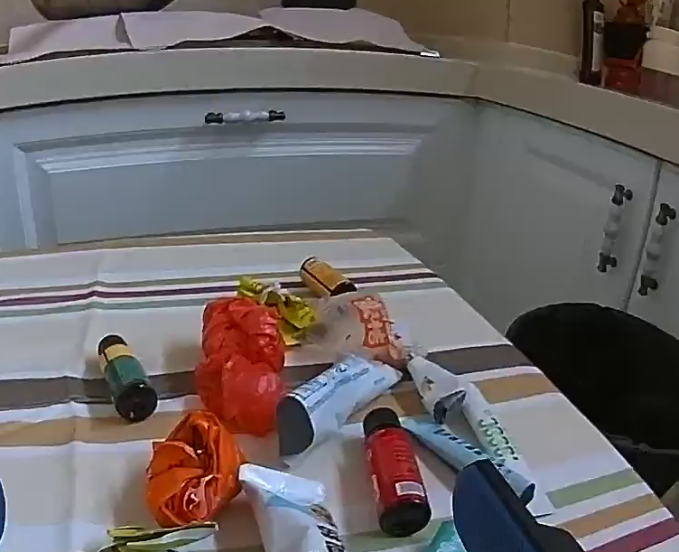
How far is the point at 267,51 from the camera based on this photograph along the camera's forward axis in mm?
750

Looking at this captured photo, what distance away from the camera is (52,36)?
75.6 centimetres

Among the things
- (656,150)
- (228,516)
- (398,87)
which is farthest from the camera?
(398,87)

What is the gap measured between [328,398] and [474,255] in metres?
0.78

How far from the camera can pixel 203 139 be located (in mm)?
782

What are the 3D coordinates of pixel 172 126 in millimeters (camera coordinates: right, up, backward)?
(-234, 220, -752)

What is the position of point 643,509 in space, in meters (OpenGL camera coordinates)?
(0.168, -0.116, -0.244)

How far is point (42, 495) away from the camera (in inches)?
8.48

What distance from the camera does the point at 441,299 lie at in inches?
17.64

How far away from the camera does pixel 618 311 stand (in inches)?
24.39

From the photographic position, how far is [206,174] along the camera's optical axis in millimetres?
805

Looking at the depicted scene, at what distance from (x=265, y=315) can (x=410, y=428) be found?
10.0cm

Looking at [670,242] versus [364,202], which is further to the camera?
[364,202]

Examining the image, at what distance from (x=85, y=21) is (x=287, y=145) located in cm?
41.3

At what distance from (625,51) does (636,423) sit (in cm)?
79.3

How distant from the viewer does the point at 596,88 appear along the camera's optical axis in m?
0.65

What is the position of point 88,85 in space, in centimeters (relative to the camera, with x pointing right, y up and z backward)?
(-33.1, 27.0, -67.3)

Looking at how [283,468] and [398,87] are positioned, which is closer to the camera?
[283,468]

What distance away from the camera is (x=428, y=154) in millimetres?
935

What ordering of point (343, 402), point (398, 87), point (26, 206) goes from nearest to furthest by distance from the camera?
point (343, 402) → point (26, 206) → point (398, 87)

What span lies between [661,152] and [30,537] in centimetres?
69.4

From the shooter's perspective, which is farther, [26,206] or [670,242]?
[26,206]

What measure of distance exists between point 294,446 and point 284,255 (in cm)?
27.4
